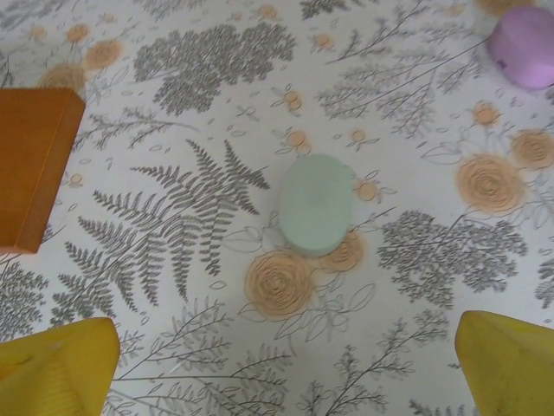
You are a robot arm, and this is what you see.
Of the orange block and the green case, the one in front from the camera's view is the green case.
Width-wise, the green case comes in at 4.1 centimetres.
The real-world length of the green case comes to approximately 6.0 centimetres.
